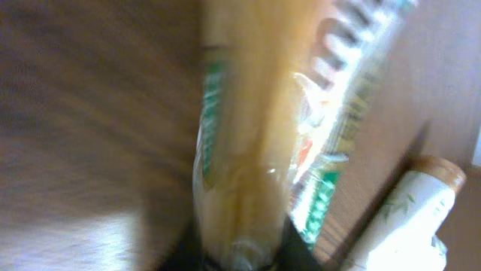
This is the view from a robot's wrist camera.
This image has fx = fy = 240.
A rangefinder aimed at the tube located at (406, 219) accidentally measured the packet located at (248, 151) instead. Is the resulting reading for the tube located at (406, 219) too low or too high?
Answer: too low
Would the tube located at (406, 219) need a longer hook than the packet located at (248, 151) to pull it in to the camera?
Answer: yes
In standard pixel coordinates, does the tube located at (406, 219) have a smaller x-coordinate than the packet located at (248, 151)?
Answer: no
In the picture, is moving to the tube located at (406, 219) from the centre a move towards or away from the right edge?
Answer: towards
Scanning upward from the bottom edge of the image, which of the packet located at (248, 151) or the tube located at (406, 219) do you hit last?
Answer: the packet
